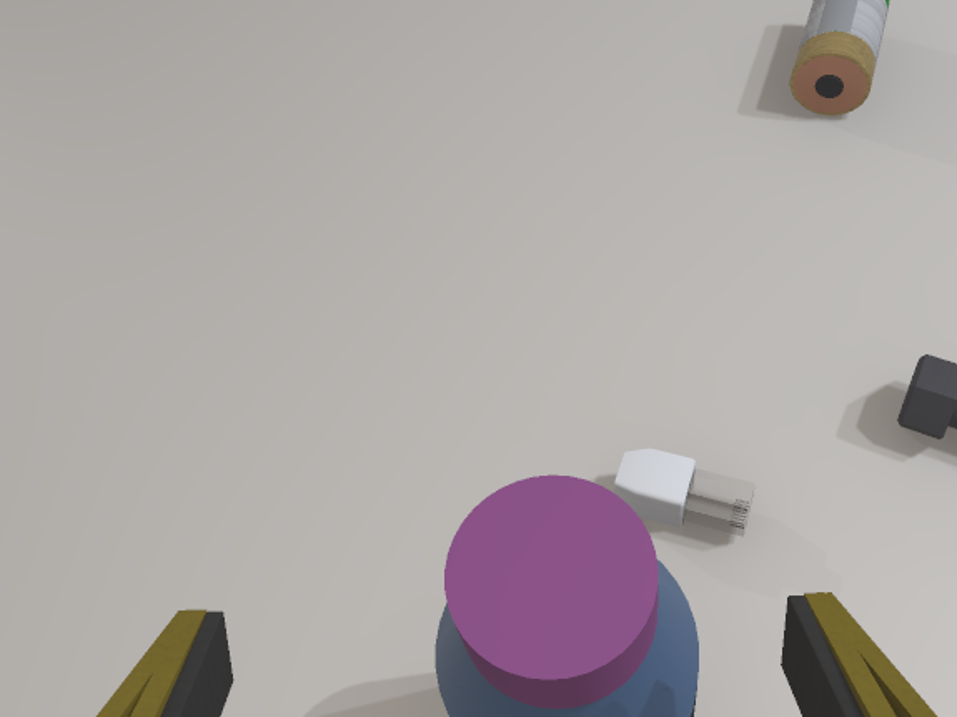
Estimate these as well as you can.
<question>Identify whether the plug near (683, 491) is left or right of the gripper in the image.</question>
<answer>right</answer>
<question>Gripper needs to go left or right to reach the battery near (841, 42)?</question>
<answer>right</answer>
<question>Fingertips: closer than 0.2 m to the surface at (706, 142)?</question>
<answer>no</answer>
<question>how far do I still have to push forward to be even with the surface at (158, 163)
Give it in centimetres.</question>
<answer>25.0 cm</answer>
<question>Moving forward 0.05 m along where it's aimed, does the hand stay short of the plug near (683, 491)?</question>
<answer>yes</answer>
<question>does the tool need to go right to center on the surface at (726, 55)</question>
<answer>yes</answer>
